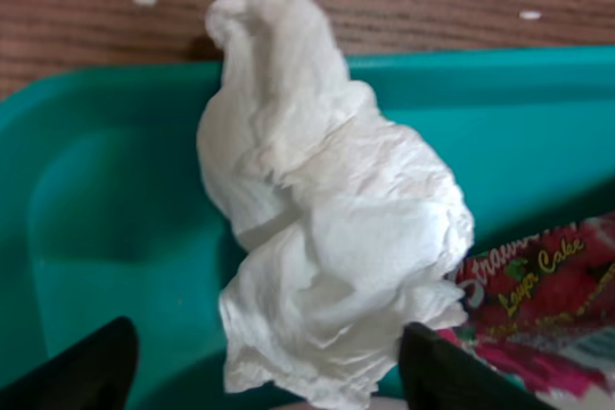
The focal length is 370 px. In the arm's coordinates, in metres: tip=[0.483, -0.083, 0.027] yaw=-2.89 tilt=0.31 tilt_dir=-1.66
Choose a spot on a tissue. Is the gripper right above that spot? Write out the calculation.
Tissue: at (333, 189)
Spot straight below the gripper: (264, 329)
Offset right in the picture ≈ 0.016 m
Offset up in the picture ≈ 0.038 m
Picture right, in the arm's axes = (cos(yaw), sin(yaw)) = (cos(-2.89), sin(-2.89)) = (-0.969, -0.249)
Picture up, in the arm's axes = (-sin(yaw), cos(yaw)) = (0.249, -0.969)
Move = offset right × picture right + offset up × picture up = 0.016 × (-0.969, -0.249) + 0.038 × (0.249, -0.969) = (-0.006, -0.041) m
New position = tip + move = (0.483, -0.083) + (-0.006, -0.041) = (0.477, -0.124) m
Length of the move = √((-0.006)² + (-0.041)²) = 0.041 m
Lined up (within 0.02 m)? 0.041 ≥ 0.02, so no
